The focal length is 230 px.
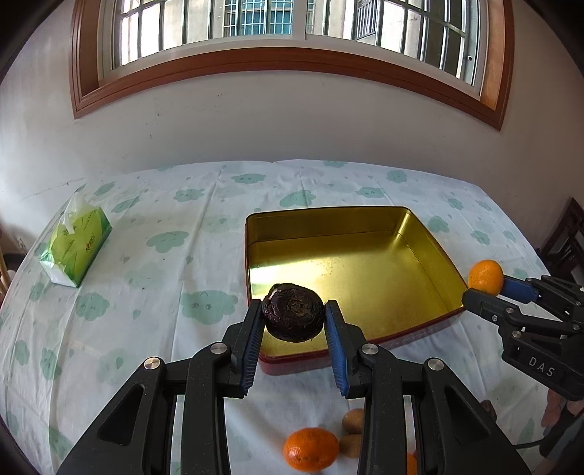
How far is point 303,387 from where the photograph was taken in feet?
0.570

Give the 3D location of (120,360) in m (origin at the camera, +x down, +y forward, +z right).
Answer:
(0.121, 0.164, -0.185)

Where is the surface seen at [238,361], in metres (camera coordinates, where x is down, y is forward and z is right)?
(0.039, 0.068, -0.019)

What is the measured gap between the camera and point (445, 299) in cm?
23.5

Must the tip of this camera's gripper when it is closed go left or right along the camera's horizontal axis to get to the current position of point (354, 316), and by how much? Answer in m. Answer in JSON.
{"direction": "right", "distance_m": 0.066}

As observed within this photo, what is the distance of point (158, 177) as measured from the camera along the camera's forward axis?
43.3cm

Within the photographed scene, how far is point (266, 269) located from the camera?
0.269 meters

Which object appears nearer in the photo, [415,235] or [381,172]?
[415,235]

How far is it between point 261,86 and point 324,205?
0.380 m

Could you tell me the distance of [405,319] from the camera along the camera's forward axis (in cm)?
22.6

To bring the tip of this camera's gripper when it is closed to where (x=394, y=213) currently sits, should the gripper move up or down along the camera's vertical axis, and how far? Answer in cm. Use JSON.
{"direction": "up", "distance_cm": 8.4}

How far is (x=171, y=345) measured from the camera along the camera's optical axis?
18.9 cm

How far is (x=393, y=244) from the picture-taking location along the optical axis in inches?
12.32

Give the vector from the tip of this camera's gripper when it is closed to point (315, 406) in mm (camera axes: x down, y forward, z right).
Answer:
(105, 30, 19)

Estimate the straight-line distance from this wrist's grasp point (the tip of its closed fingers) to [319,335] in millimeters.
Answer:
101

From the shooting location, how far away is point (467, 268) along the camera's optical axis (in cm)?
28.5

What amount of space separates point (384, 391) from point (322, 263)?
0.756 feet

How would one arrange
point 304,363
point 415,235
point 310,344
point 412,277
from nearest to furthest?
point 304,363
point 310,344
point 412,277
point 415,235

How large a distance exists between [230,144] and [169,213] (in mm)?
327

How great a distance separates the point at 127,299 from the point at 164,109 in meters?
0.546

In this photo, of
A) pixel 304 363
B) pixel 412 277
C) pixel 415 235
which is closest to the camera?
pixel 304 363

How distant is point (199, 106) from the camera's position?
1.588ft

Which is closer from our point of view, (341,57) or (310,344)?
(310,344)

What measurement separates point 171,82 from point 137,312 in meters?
0.587

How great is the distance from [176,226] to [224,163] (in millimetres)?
222

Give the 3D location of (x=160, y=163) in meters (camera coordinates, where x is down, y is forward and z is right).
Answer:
(-0.261, 0.579, -0.419)

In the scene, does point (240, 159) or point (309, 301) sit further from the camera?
point (240, 159)
